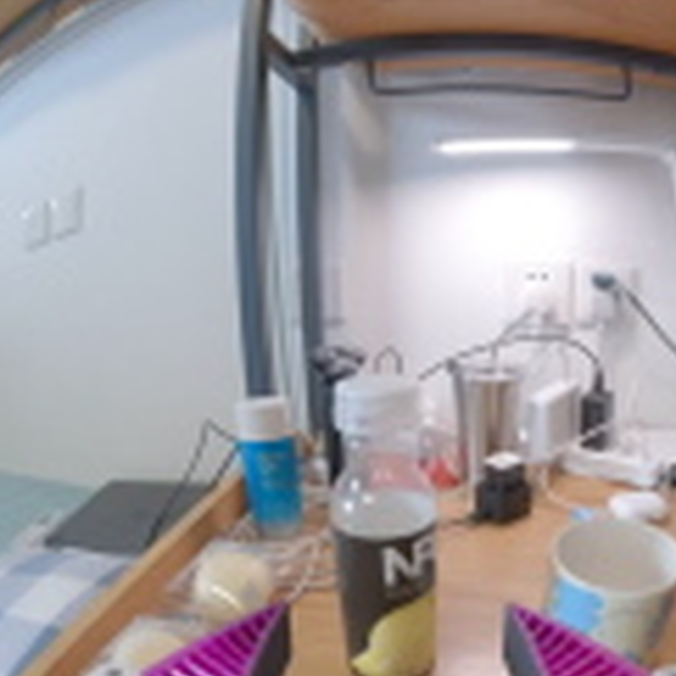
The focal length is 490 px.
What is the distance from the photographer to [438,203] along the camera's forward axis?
713 mm

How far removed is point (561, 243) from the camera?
2.197 feet

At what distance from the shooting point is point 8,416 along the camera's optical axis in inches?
39.21

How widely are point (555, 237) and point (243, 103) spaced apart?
1.643ft

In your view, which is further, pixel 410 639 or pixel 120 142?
pixel 120 142

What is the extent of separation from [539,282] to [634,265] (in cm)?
15.8

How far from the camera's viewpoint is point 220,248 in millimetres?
810

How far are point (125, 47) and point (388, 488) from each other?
106.5cm

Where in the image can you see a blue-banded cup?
[617,600]

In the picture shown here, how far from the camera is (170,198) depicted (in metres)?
0.83

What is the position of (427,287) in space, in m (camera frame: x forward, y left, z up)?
(0.727, -0.132, 0.078)

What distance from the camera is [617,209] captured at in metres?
0.64

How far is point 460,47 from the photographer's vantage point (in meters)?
0.61

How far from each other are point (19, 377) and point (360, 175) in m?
0.88

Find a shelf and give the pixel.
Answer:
(550, 8)

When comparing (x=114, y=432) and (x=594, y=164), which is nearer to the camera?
(x=594, y=164)

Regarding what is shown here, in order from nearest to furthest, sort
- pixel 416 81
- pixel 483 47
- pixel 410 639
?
pixel 410 639 < pixel 483 47 < pixel 416 81

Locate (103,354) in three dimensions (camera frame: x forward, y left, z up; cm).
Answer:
(88.8, 46.6, -1.7)

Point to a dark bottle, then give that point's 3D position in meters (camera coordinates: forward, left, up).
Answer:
(388, 572), at (0.242, -0.025, -0.126)

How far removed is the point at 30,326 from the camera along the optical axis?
3.096 feet
